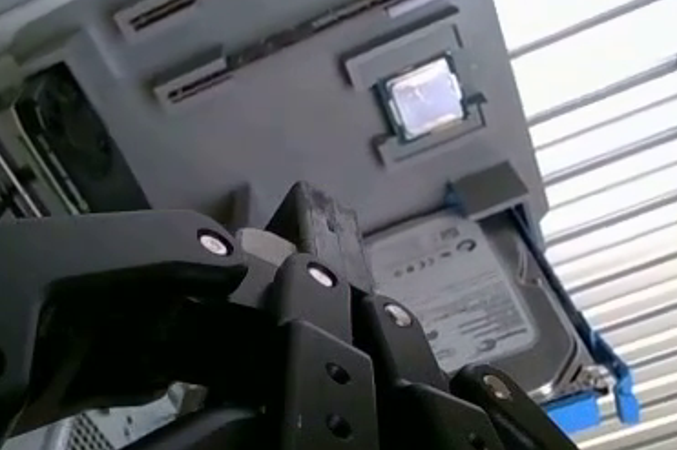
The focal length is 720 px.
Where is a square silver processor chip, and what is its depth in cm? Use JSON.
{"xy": [426, 101], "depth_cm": 34.6}
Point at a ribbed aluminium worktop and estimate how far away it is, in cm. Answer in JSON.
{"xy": [614, 19], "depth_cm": 34.8}
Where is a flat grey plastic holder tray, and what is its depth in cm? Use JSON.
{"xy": [303, 144], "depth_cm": 36.8}
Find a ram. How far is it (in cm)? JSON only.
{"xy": [294, 35], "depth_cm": 33.5}
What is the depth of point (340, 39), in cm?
34.0
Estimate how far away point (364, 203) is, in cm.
38.6
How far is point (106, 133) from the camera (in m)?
0.331
